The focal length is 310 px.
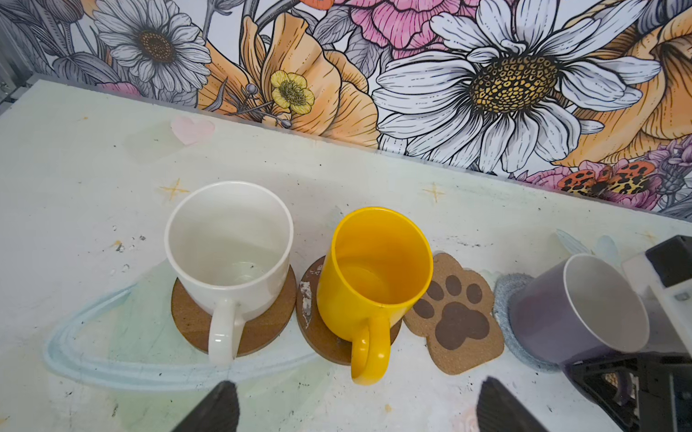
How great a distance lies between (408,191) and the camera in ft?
1.41

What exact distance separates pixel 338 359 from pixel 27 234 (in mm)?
307

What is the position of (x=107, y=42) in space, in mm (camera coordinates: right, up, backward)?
(-294, 200, -402)

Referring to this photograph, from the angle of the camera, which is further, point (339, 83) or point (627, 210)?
point (627, 210)

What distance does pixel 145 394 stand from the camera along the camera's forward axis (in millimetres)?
250

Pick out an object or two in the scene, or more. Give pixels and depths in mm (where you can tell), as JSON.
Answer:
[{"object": "brown disc coaster", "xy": [259, 330], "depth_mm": 282}, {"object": "yellow cup", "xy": [374, 281]}, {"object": "paw-print coaster", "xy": [455, 315], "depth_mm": 333}, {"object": "grey-blue woven coaster", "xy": [505, 301], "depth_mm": 356}, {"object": "lavender cup", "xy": [579, 310]}, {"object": "cream-white cup", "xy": [227, 252]}]

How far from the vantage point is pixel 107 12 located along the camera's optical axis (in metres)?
0.38

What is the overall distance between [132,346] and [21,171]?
22.3cm

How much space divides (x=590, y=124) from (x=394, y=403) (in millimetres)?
440

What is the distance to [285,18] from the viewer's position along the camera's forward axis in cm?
36.2

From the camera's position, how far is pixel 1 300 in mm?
268

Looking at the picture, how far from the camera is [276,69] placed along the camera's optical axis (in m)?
0.41

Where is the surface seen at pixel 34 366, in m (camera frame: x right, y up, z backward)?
(-0.239, -0.109, -0.247)

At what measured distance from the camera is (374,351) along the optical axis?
207 mm

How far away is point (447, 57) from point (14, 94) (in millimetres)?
535

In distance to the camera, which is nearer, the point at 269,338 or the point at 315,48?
the point at 269,338

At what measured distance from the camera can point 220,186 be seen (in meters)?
0.23
